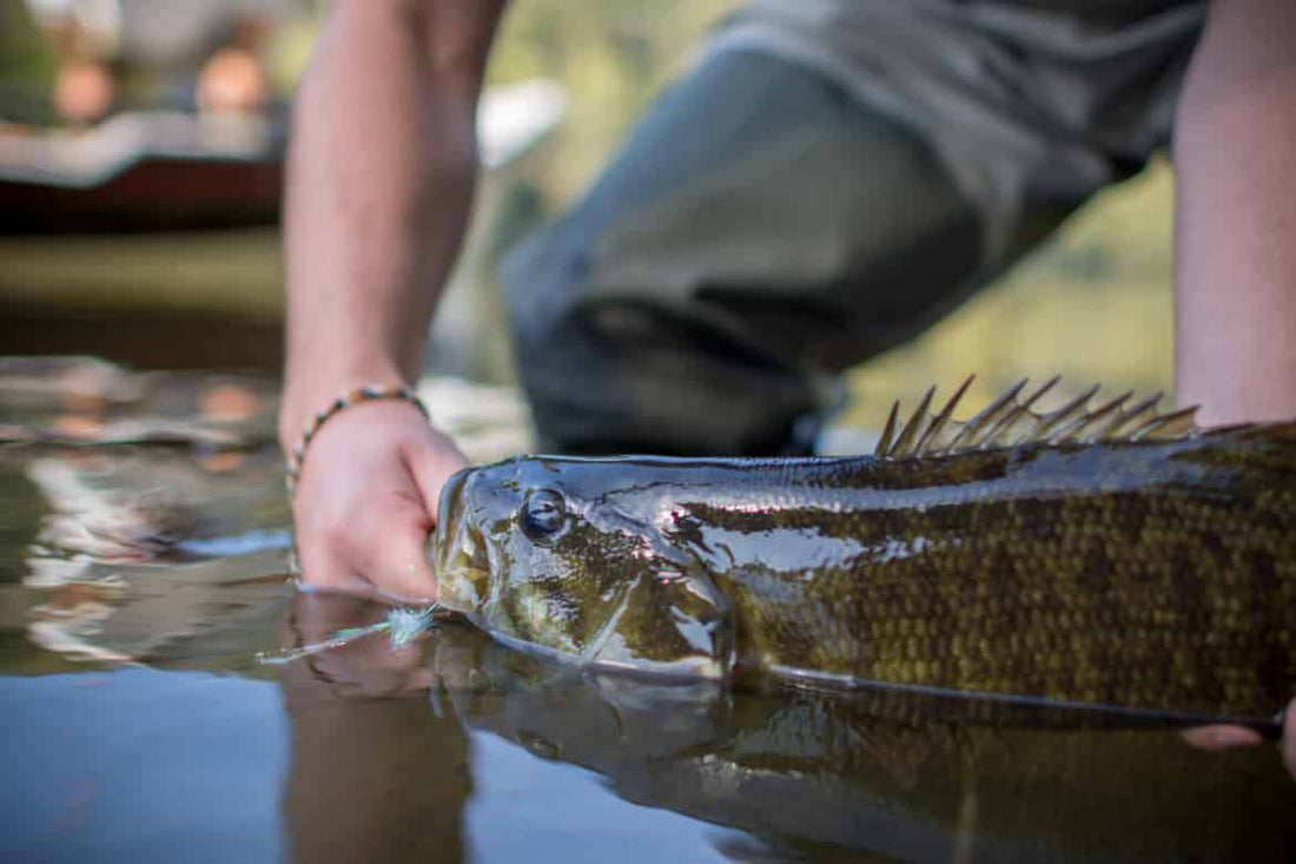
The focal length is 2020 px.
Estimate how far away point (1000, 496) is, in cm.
83.9
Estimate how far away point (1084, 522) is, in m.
0.830
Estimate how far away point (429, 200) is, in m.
1.098
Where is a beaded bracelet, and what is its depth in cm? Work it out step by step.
Position in the image: (334, 410)
Opposite edges: (284, 461), (402, 384)
Apparent size = √((402 − 284)² + (461 − 384)²) = 141 px
Real size ≈ 6.8 cm
Distance = focal length × real size / apparent size = 2020 × 6.8 / 141 = 97.4 cm
